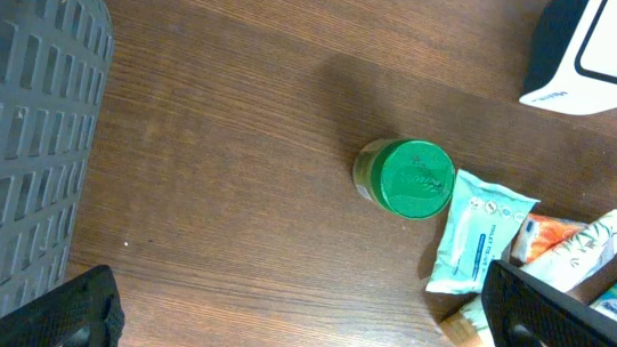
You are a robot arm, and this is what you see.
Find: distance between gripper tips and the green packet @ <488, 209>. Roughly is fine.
Around 34 cm to the green packet @ <488, 209>.
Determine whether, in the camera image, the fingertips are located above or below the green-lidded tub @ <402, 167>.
The fingertips appear below the green-lidded tub @ <402, 167> in the camera image.
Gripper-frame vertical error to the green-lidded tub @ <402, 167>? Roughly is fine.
The up/down move of the end effector in its own frame that lines it up with the green-lidded tub @ <402, 167> is 7 cm down.
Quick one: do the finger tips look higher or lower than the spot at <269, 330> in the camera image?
In the camera image, the finger tips appear higher than the spot at <269, 330>.
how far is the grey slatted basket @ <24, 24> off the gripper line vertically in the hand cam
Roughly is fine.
Jog 5 cm up.
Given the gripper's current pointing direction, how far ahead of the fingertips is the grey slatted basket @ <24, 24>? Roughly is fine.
Approx. 12 cm.
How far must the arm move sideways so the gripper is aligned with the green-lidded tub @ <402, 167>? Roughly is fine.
Roughly 8 cm right for the green-lidded tub @ <402, 167>.
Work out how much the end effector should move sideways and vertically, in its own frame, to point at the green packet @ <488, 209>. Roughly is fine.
The in-plane displacement from the gripper axis to the green packet @ <488, 209> amounts to 19 cm right and 14 cm down.
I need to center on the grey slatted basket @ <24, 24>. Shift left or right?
It's left for the grey slatted basket @ <24, 24>.
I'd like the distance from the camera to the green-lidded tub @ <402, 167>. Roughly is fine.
That's 30 cm.
